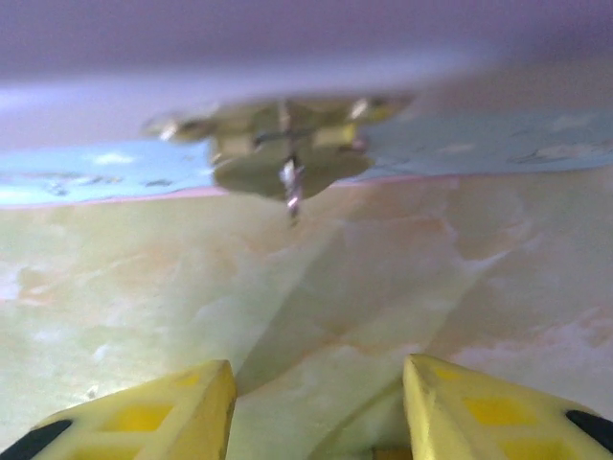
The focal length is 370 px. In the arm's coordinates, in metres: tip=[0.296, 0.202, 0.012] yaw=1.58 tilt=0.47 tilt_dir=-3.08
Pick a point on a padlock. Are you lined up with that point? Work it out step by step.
Padlock: pixel (287, 158)
Spot straight below the gripper: (316, 373)
Error right in the picture: about -0.003 m
Error up in the picture: about 0.046 m
Picture right, in the arm's axes = (cos(yaw), sin(yaw)) = (cos(1.58), sin(1.58)) = (-0.009, 1.000)
Picture up, in the arm's axes = (-sin(yaw), cos(yaw)) = (-1.000, -0.009)
Move = error right * picture right + error up * picture up = -0.003 * (-0.009, 1.000) + 0.046 * (-1.000, -0.009) = (-0.046, -0.003) m
Target = tip + move = (0.296, 0.202) + (-0.046, -0.003) = (0.250, 0.199) m
Distance to move = sqrt((-0.046)^2 + (-0.003)^2) = 0.046 m
Lined up (within 0.02 m)? 0.046 >= 0.02, so no
